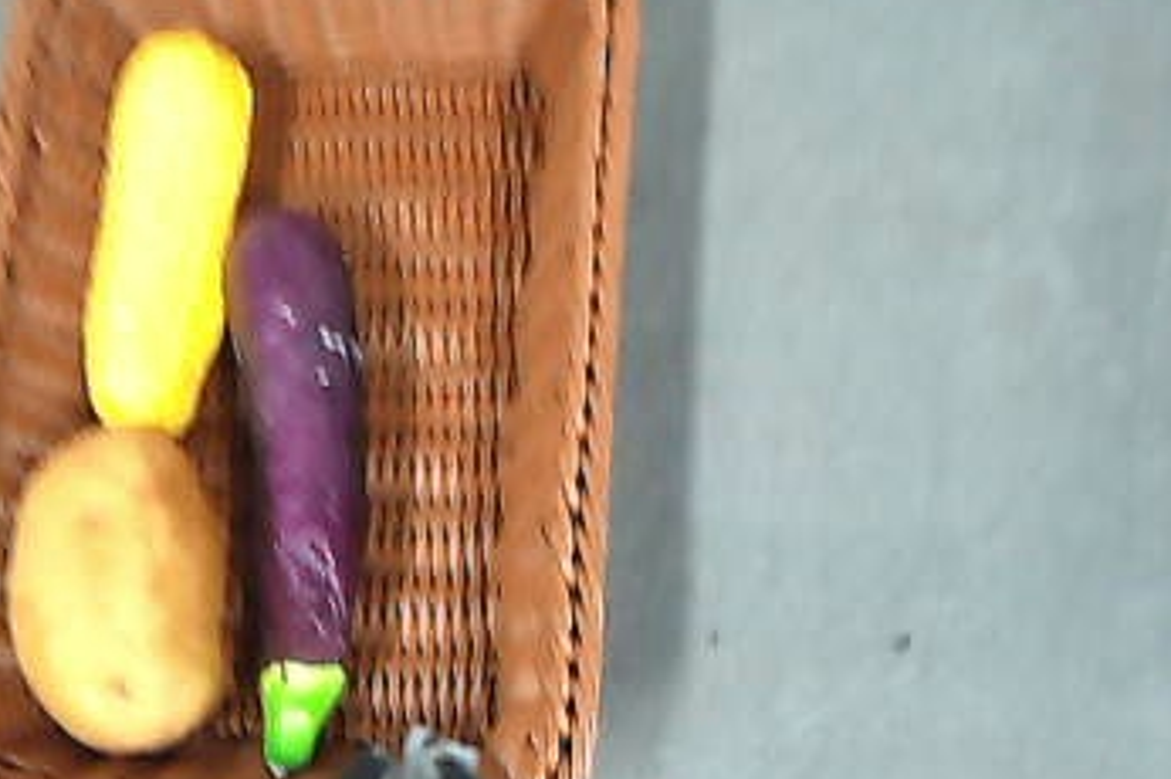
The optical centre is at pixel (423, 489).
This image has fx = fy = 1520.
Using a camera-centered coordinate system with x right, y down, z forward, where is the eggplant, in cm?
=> -3.4, -1.3, 43.4
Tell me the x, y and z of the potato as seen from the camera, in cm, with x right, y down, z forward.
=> -8.3, 2.7, 41.6
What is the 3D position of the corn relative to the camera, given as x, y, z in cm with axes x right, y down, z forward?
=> -7.7, -8.0, 46.2
